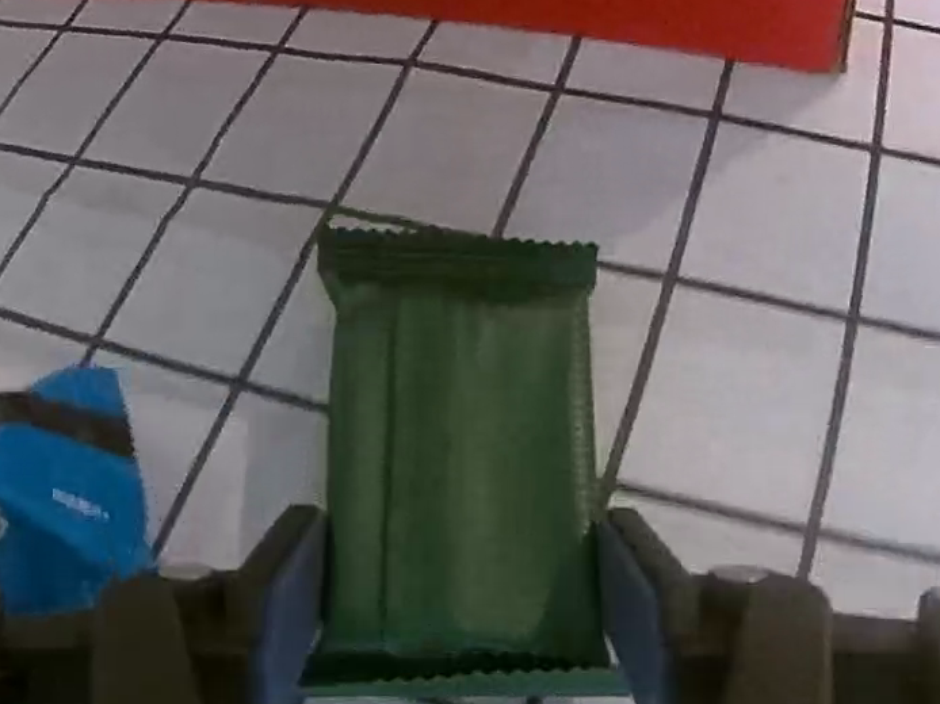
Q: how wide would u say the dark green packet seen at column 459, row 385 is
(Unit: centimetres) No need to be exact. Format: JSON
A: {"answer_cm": 4}
